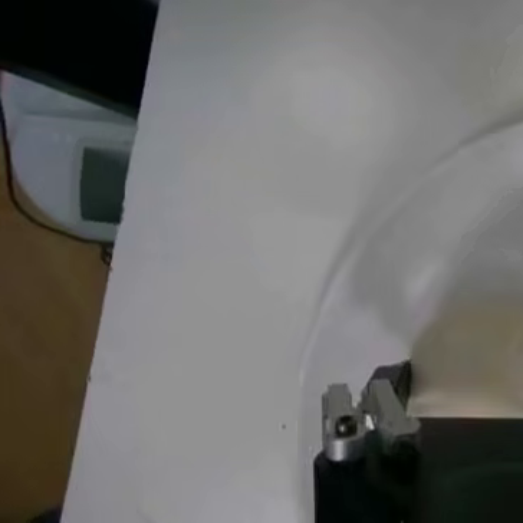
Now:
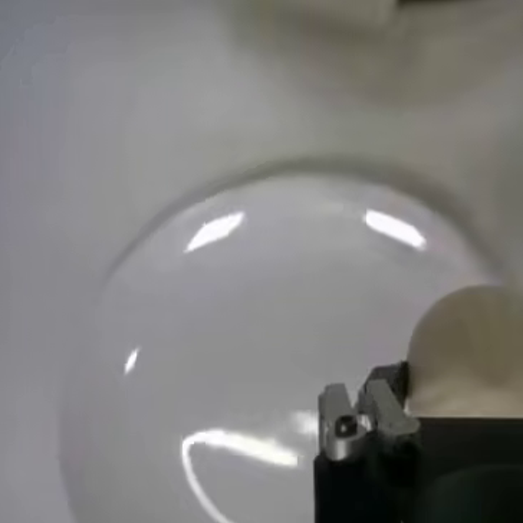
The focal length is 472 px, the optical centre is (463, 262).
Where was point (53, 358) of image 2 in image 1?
[283, 319]
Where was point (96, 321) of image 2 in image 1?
[344, 282]
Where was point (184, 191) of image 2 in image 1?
[456, 127]
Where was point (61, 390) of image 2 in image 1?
[287, 360]
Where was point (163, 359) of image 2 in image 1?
[410, 344]
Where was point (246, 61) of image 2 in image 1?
out of view
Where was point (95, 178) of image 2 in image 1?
[351, 99]
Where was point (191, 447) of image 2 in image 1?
hidden
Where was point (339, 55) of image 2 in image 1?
out of view
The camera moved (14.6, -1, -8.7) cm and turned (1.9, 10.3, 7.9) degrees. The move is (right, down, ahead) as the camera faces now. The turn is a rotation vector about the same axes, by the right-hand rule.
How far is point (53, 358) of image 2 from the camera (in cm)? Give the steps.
Match in image 1: (283, 319)
Lens distortion: small
Without the rotation = (283, 319) rotated by (-1.9, -10.3, -7.9) degrees = (188, 374)
Disparity in x = 188 - 53 = 135 px
Pixels from centre = 188 - 463 = -275 px
Depth = (focal length · move right - pixels from centre · move ahead) / disparity = (472 · 14.6 - (-275) · (-8.7)) / 135 = (6891.2 - 2392.5) / 135 = 4498.7 / 135 = 33.3 cm
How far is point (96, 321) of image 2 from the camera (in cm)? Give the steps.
Match in image 1: (344, 282)
Lens distortion: small
Without the rotation = (344, 282) rotated by (-1.9, -10.3, -7.9) degrees = (254, 323)
Disparity in x = 254 - 96 = 158 px
Pixels from centre = 254 - 463 = -209 px
Depth = (focal length · move right - pixels from centre · move ahead) / disparity = (472 · 14.6 - (-209) · (-8.7)) / 158 = (6891.2 - 1818.3) / 158 = 5072.9 / 158 = 32.1 cm
